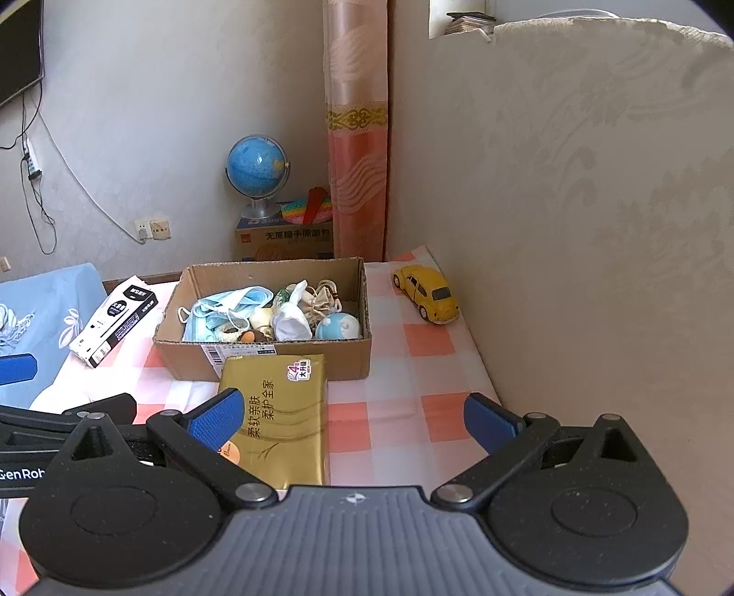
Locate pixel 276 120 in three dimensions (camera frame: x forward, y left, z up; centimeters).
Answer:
(103.7, 28.7, 67.9)

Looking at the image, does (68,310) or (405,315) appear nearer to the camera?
(405,315)

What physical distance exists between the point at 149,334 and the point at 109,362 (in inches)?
2.85

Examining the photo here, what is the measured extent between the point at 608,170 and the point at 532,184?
0.10 meters

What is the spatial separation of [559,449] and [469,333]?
1.134 feet

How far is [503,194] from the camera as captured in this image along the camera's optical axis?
304mm

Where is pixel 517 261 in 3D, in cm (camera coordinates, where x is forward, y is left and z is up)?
(29.4, -15.0, 5.0)

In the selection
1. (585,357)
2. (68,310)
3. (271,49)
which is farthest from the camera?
(271,49)

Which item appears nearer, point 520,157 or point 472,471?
point 472,471

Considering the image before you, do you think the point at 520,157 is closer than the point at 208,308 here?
Yes

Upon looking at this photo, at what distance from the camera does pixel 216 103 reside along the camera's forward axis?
37.57 inches

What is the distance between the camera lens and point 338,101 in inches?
26.68

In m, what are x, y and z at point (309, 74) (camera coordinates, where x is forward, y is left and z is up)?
(0.943, 0.164, 0.814)

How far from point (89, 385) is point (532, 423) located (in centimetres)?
47.9

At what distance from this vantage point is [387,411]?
0.33 meters

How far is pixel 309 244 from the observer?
1.09 metres

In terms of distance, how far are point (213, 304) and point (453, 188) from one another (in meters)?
0.34

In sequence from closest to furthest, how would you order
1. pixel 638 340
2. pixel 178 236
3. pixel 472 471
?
pixel 472 471
pixel 638 340
pixel 178 236

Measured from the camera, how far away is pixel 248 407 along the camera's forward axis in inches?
10.22

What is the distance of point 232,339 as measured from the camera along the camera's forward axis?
37.0 centimetres

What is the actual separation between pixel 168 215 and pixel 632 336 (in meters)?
1.45

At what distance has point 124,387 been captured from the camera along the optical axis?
1.120ft

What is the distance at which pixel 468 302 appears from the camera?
41.7cm
